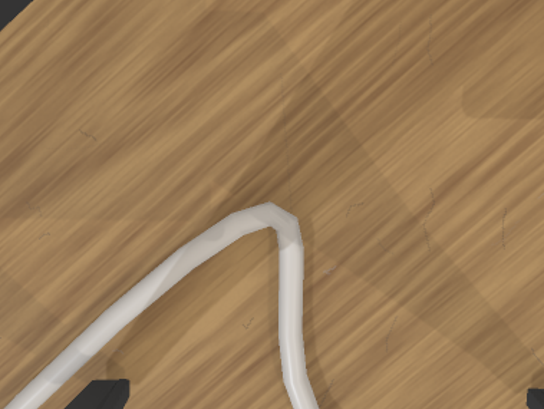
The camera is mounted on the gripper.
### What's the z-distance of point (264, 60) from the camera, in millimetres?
120 millimetres

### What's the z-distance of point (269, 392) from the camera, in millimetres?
129 millimetres

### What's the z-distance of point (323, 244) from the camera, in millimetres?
125 millimetres

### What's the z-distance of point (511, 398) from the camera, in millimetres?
129 millimetres

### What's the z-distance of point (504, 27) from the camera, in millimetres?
119 millimetres

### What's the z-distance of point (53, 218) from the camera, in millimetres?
125 millimetres

